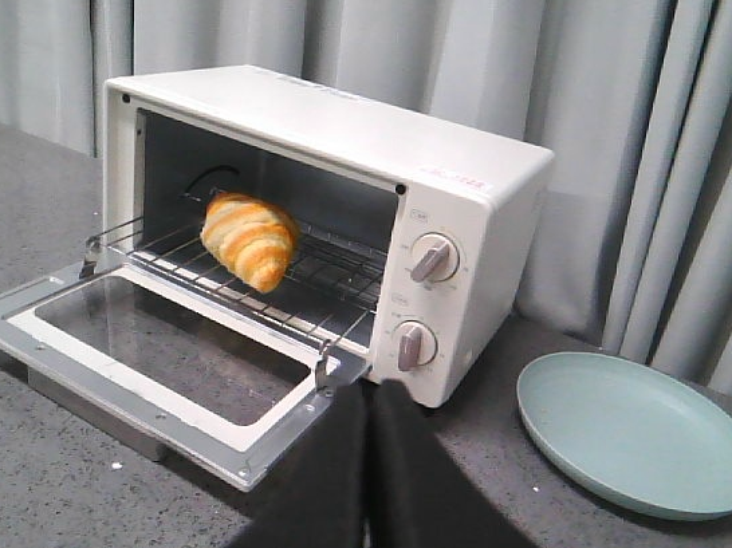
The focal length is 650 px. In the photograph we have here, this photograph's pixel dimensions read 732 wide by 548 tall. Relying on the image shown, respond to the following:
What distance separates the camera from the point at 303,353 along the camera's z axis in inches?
21.20

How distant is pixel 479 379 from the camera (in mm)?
614

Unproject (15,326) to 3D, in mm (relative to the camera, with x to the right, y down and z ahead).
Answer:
(-270, 40, 515)

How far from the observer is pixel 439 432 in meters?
0.537

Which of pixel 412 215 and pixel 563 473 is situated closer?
pixel 412 215

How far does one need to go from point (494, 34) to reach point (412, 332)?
348 mm

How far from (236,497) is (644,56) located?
536 millimetres

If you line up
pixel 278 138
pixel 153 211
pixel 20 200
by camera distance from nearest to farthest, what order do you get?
pixel 278 138 < pixel 153 211 < pixel 20 200

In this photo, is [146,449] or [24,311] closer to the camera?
[146,449]

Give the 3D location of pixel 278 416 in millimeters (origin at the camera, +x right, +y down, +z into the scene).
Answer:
(-62, 100, 469)

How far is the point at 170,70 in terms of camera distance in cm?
85.0

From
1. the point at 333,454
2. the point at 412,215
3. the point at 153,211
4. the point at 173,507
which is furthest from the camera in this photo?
the point at 153,211

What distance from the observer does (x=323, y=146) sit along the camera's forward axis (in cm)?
50.0

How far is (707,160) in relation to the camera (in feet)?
2.088

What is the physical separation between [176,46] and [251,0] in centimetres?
13.6

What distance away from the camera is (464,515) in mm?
74

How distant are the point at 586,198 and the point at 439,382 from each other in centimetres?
30.2

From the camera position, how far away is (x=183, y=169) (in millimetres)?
651

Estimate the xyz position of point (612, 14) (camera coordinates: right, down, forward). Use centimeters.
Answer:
(24.0, -25.4, 63.5)

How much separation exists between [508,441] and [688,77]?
1.262 ft

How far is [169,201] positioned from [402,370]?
0.307 m

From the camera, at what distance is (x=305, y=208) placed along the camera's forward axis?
0.749 m

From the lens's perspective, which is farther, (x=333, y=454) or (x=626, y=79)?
(x=626, y=79)
